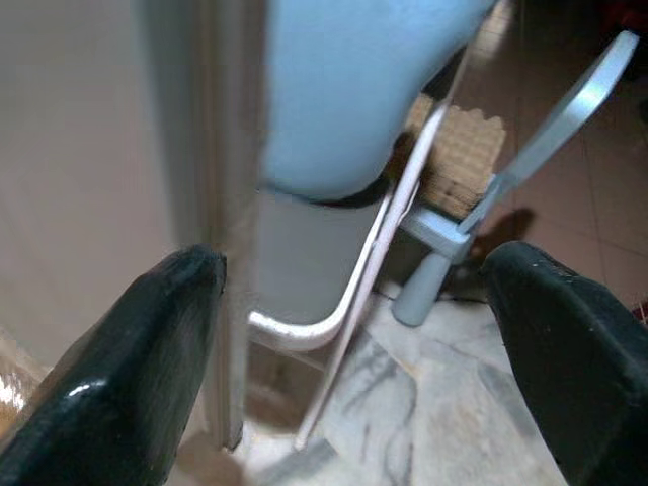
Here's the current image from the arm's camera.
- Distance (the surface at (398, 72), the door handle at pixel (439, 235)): 15.8 in.
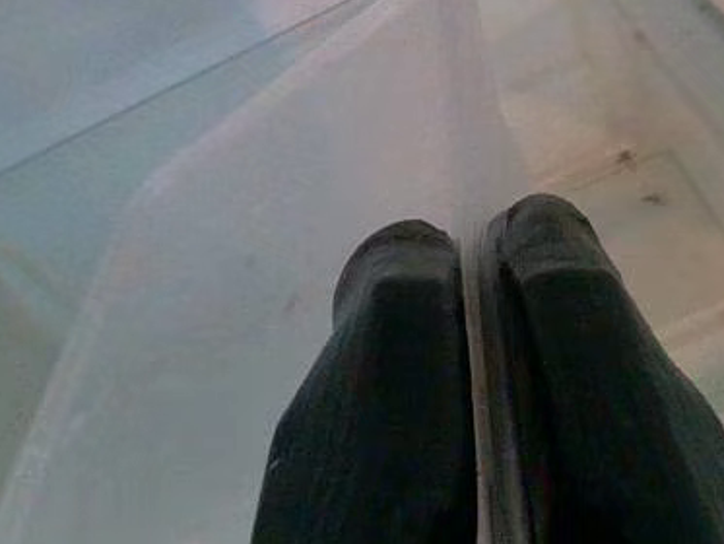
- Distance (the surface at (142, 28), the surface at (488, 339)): 10.6 in.
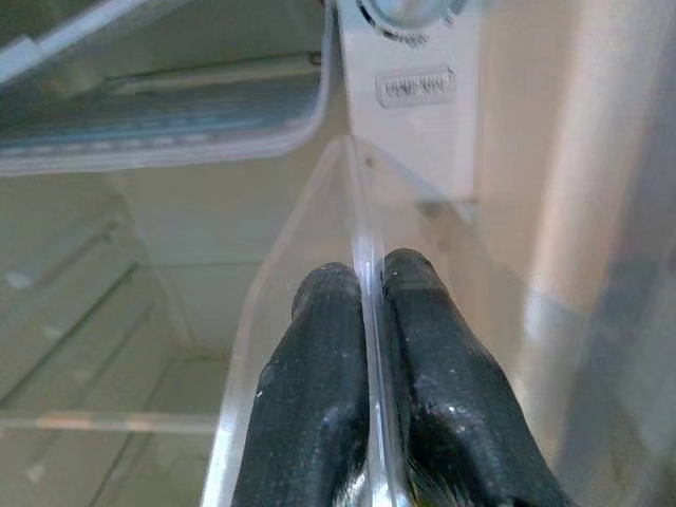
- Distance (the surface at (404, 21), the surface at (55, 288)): 16.3 in.
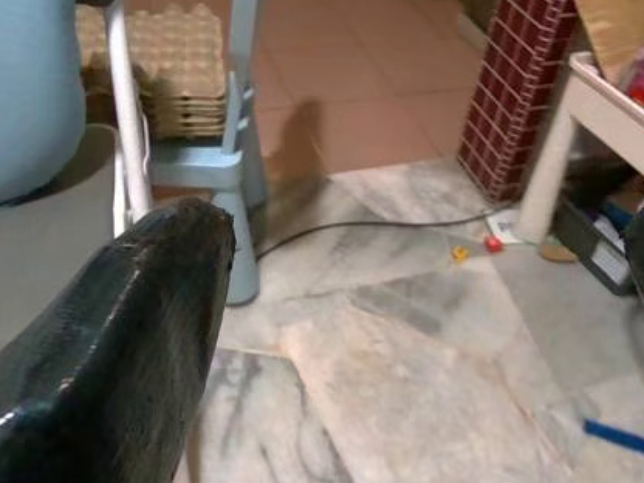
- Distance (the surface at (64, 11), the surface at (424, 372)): 28.2 in.
